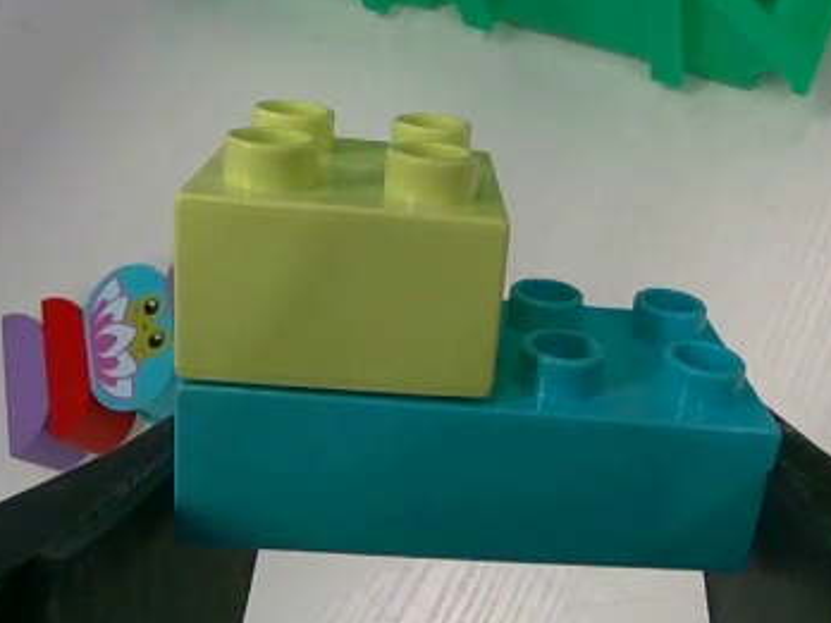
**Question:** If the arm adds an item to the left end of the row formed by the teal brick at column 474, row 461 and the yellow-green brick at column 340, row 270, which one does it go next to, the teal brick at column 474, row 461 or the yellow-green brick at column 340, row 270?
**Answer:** the yellow-green brick

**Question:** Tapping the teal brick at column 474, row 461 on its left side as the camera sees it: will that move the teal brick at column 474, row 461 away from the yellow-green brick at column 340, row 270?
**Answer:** yes

